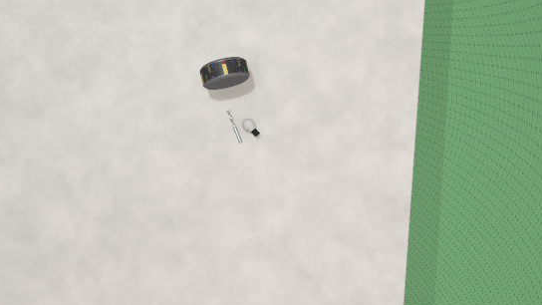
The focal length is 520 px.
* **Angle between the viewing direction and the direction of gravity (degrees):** 5°
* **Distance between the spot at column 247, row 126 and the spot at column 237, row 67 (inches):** 4.4 inches
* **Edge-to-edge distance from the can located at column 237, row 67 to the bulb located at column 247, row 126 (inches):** 2.6 inches
